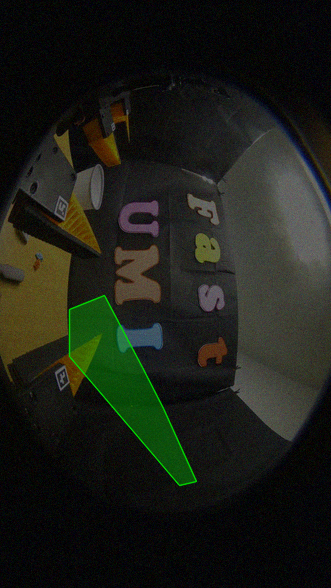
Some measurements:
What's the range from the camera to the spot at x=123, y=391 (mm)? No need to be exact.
around 733 mm
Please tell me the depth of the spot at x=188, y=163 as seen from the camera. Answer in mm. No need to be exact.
around 840 mm
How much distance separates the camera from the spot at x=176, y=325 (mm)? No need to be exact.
around 844 mm
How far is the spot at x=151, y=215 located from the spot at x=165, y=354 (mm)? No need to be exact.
around 854 mm
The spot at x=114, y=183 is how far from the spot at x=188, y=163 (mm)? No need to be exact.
around 675 mm
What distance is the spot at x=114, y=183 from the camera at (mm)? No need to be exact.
around 816 mm
